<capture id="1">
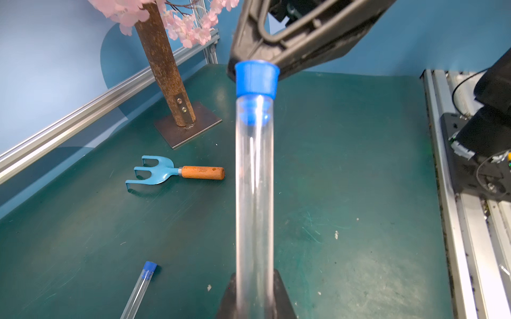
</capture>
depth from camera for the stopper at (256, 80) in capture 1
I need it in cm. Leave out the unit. 6.1
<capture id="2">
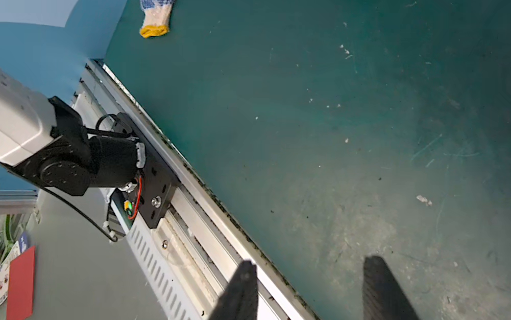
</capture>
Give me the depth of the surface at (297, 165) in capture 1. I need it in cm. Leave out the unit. 33.3
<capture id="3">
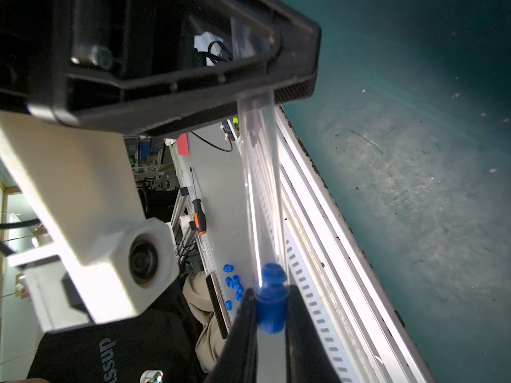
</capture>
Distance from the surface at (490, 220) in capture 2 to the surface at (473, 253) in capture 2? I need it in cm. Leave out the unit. 2.4
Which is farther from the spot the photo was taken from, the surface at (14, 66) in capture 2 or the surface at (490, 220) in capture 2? surface at (14, 66) in capture 2
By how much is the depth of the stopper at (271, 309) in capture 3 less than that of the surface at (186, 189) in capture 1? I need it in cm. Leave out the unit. 24.6
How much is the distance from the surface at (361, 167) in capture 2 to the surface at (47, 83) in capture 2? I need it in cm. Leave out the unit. 62.8
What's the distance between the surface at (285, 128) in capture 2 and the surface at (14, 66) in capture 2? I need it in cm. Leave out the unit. 54.2
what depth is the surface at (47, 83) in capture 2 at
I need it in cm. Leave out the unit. 68.2
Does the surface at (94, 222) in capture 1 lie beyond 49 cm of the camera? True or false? false
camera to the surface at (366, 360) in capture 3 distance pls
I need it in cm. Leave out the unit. 25.1
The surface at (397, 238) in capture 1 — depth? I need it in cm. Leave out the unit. 24.1
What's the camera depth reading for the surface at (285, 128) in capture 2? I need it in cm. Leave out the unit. 35.6
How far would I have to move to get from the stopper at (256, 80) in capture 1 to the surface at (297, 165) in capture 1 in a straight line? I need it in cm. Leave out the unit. 28.5
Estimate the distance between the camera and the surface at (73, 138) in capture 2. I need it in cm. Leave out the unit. 41.4
